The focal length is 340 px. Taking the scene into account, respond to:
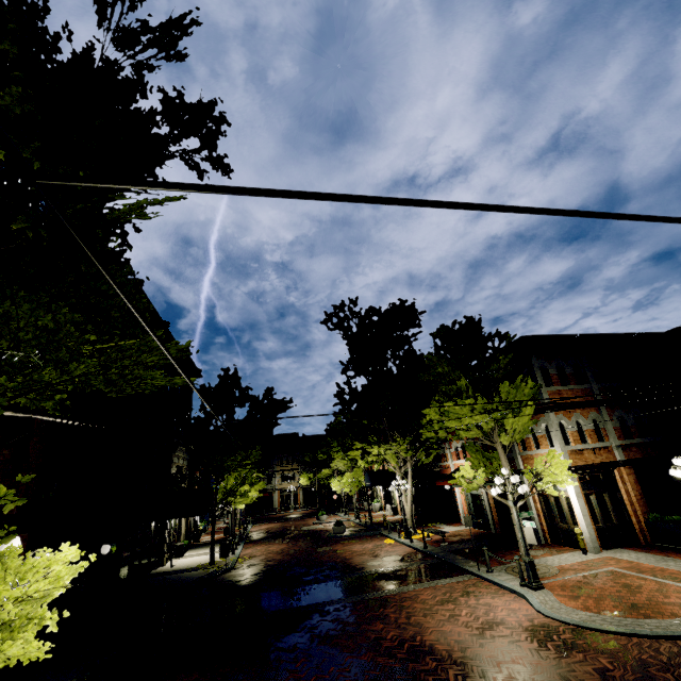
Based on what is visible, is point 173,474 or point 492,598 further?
point 173,474

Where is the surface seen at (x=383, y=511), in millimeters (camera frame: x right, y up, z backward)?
(4754, -18840, -37562)

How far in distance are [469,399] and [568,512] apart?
7.70 m

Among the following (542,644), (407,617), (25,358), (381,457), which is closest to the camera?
(25,358)

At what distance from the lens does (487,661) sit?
764cm

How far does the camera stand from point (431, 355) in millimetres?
15461

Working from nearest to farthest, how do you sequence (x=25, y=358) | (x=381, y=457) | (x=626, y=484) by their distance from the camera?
(x=25, y=358)
(x=626, y=484)
(x=381, y=457)

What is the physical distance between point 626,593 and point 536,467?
426 cm

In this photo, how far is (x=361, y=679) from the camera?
748 centimetres

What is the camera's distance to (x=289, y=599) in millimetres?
13062

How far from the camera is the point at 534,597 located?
10414 millimetres

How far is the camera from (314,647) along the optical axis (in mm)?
9109

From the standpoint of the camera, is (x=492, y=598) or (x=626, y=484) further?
(x=626, y=484)

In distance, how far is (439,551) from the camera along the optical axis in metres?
17.2

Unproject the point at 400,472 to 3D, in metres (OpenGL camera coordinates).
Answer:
(4.15, -9.14, -23.48)

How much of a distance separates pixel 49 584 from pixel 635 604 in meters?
13.5

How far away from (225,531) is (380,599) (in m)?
11.1

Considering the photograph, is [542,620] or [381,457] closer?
[542,620]

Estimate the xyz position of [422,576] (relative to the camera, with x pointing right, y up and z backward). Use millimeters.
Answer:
(3415, -9761, -14102)

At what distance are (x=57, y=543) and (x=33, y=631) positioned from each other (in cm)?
993

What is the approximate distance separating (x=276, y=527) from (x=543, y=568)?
29174 mm

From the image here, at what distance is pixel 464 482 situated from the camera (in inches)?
551

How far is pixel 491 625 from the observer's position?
30.5 feet
